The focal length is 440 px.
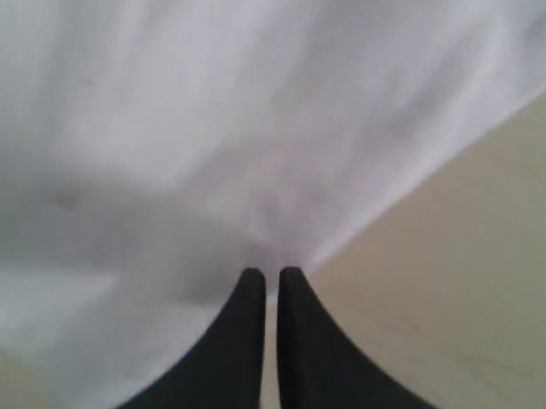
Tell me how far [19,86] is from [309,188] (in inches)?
3.25

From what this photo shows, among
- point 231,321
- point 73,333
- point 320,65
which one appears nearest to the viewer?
point 231,321

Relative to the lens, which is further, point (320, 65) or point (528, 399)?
point (528, 399)

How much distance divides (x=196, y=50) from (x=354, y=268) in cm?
8.2

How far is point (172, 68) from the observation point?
4.27 inches

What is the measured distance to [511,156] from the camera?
123mm

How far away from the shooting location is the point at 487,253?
0.14 m

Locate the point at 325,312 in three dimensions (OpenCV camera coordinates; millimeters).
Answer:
(11, 22, 93)

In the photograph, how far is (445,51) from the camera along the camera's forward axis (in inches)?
4.56

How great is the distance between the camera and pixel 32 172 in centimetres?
12.2

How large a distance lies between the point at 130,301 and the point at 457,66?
12.3cm

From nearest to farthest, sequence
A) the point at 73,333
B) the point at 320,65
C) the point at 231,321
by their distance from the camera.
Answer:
1. the point at 231,321
2. the point at 320,65
3. the point at 73,333

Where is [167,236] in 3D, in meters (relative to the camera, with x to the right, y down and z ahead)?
(-0.033, 0.010, 0.137)

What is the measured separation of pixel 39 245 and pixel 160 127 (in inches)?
2.12

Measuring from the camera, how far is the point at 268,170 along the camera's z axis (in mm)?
131

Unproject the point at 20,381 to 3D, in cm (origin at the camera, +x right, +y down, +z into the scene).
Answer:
(-8.7, 6.1, 15.7)

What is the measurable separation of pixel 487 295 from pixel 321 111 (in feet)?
0.27

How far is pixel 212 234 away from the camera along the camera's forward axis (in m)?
0.14

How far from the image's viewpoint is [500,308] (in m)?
0.14

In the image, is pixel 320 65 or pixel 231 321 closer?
pixel 231 321

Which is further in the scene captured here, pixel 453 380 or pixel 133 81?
pixel 453 380

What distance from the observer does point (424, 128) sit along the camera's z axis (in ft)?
0.41
